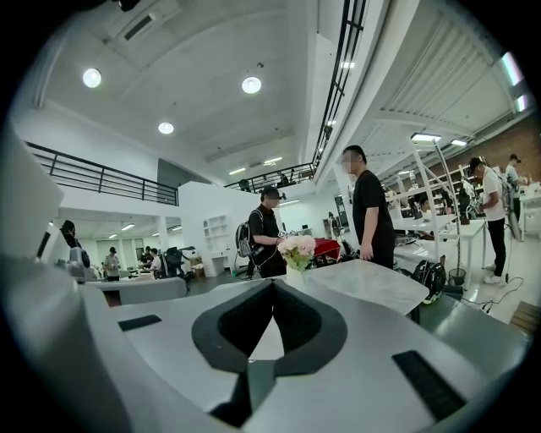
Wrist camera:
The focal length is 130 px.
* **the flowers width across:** 5.1 inches.
